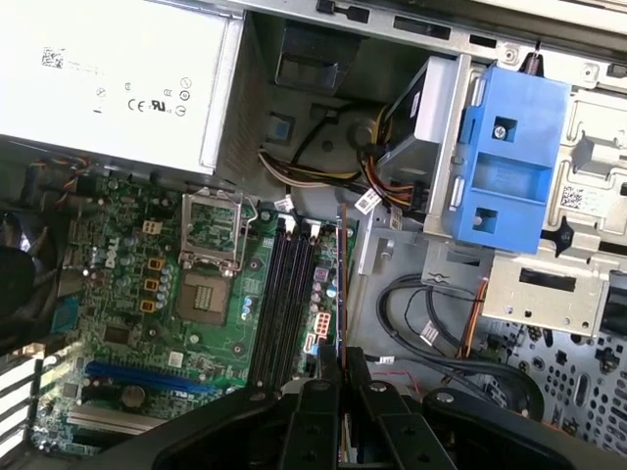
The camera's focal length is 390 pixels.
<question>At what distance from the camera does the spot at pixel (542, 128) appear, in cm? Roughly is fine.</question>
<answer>The camera is 18 cm from the spot at pixel (542, 128).</answer>
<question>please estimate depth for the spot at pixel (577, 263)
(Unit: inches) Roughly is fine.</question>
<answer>8 in, roughly.</answer>
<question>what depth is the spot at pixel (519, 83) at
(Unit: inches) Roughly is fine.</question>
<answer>I'd estimate 7 in.</answer>
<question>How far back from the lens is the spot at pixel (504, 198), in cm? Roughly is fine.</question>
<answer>It's 18 cm away.</answer>
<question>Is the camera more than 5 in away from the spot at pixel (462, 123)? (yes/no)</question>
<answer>Yes.</answer>
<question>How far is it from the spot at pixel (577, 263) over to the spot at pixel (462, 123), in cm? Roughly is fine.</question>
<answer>9 cm</answer>
